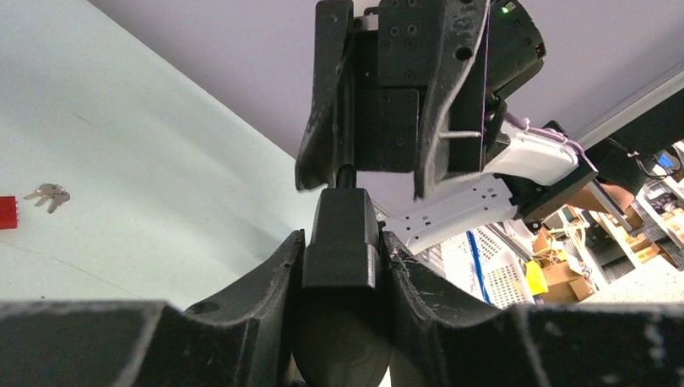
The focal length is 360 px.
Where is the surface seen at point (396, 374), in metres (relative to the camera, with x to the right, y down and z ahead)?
(0.015, 0.049, 0.099)

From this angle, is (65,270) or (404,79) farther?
(65,270)

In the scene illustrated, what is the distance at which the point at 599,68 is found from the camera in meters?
0.647

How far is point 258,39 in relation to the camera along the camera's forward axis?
716 millimetres

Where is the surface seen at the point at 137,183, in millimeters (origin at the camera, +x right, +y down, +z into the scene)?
(-284, -14, 507)

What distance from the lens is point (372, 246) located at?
0.360 feet

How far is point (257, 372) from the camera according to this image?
0.207ft

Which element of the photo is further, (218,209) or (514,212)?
(218,209)

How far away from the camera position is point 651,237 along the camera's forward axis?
357.0cm

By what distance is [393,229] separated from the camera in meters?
0.547

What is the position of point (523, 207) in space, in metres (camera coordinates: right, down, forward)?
(0.259, 0.020, 0.512)

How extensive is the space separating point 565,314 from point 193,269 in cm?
51.2

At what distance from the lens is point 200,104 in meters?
0.698

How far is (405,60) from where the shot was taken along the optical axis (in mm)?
208

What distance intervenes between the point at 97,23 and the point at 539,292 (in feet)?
12.358

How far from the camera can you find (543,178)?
45.9 cm

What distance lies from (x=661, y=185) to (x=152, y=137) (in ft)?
15.903

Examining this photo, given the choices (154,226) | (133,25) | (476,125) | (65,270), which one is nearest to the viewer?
(476,125)

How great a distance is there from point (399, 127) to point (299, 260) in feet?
0.427

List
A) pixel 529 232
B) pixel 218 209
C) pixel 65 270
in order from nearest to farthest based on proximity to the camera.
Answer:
1. pixel 65 270
2. pixel 218 209
3. pixel 529 232

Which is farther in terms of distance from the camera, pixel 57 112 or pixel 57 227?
pixel 57 112

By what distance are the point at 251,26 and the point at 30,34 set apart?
1.110 ft

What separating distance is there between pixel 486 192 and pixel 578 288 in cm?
353.6
